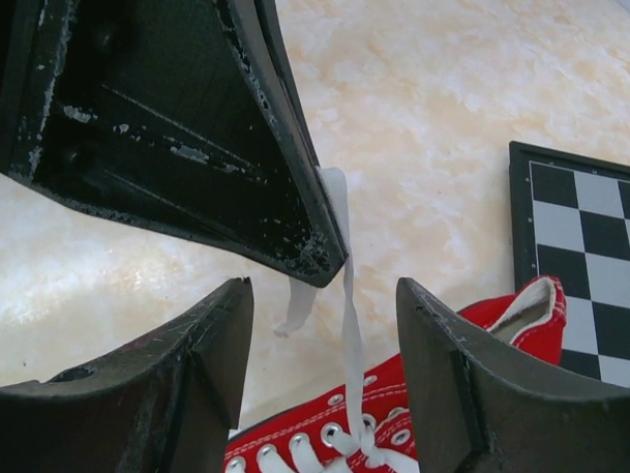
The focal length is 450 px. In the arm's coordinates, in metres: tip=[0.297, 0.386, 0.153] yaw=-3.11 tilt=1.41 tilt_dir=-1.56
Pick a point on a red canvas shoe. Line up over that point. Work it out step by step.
Red canvas shoe: pixel (304, 442)
Going straight down, the gripper lands at: (321, 289)
Error right in the picture ≈ 0.004 m
Error up in the picture ≈ -0.039 m
Picture right, in the arm's axes = (cos(yaw), sin(yaw)) = (cos(-3.11), sin(-3.11)) = (-1.000, -0.032)
Picture up, in the arm's axes = (-sin(yaw), cos(yaw)) = (0.032, -1.000)
Move = error right * picture right + error up * picture up = 0.004 * (-1.000, -0.032) + (-0.039) * (0.032, -1.000) = (-0.005, 0.039) m
Goal = tip + move = (0.297, 0.386) + (-0.005, 0.039) = (0.292, 0.425) m
Distance to move = sqrt((-0.005)^2 + 0.039^2) = 0.039 m
Lined up to begin with (within 0.02 m)? 0.039 >= 0.02, so no
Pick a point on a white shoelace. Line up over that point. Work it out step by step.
White shoelace: pixel (359, 441)
Going straight down, the gripper lands at: (321, 289)
Error right in the picture ≈ 0.026 m
Error up in the picture ≈ -0.040 m
Picture right, in the arm's axes = (cos(yaw), sin(yaw)) = (cos(-3.11), sin(-3.11)) = (-1.000, -0.032)
Picture up, in the arm's axes = (-sin(yaw), cos(yaw)) = (0.032, -1.000)
Move = error right * picture right + error up * picture up = 0.026 * (-1.000, -0.032) + (-0.040) * (0.032, -1.000) = (-0.027, 0.039) m
Goal = tip + move = (0.297, 0.386) + (-0.027, 0.039) = (0.270, 0.425) m
Distance to move = sqrt((-0.027)^2 + 0.039^2) = 0.047 m
Lined up to begin with (within 0.02 m)? 0.047 >= 0.02, so no
